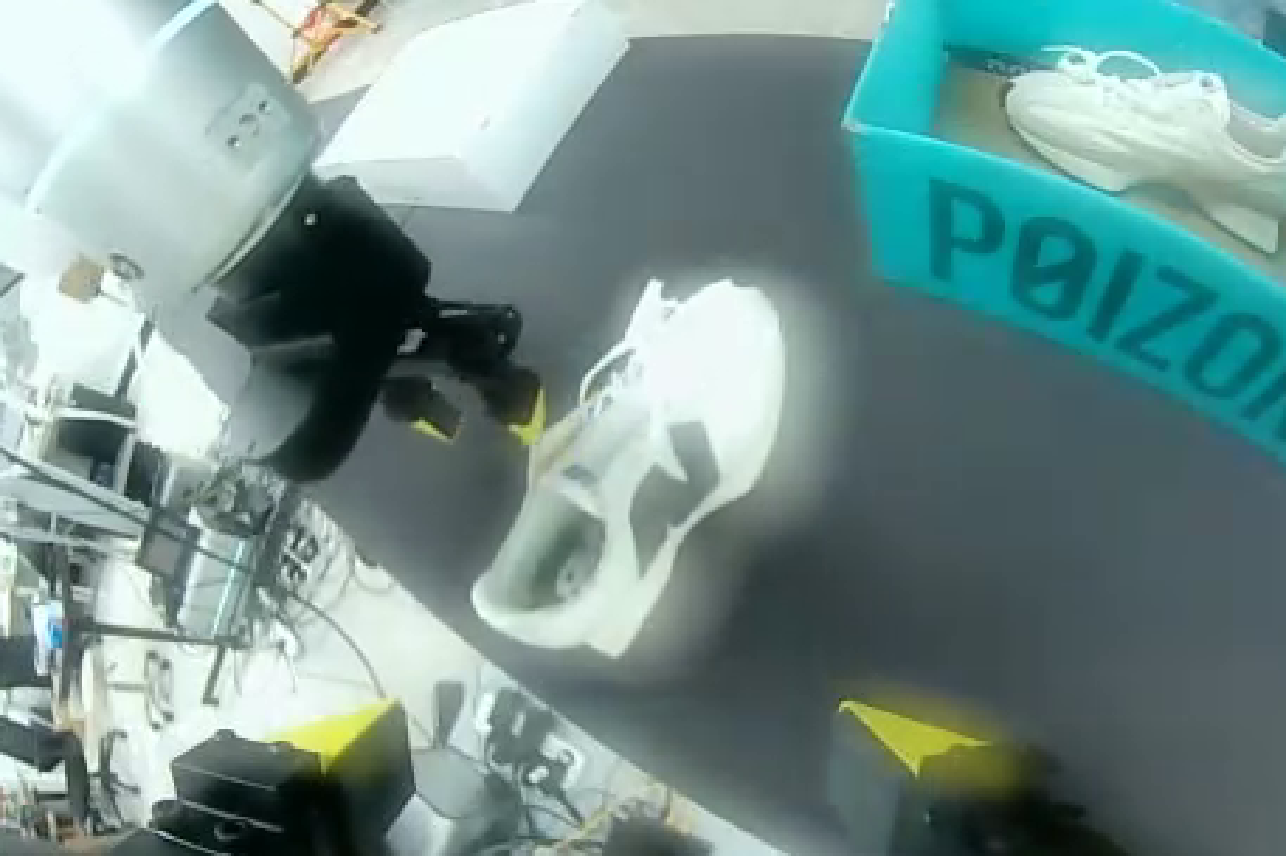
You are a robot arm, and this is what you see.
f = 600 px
Query: To grasp the sneaker at (x=668, y=435), what opening width is needed (inches)?
Result: My estimate is 4.5 inches.
Query: How long is it, the sneaker at (x=668, y=435) (inches)?
Result: About 11.1 inches, I think.
Query: Of the sneaker at (x=668, y=435) and the white shoebox at (x=468, y=111), which lies nearer to the camera?
Result: Looks like the sneaker.
